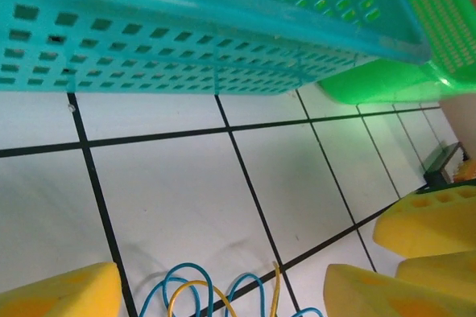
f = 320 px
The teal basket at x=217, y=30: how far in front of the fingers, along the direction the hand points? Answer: ~6.4 centimeters
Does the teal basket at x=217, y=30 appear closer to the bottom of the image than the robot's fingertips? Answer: no
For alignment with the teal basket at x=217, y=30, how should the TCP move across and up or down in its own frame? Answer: left by 0.2 centimeters; up by 6.4 centimeters
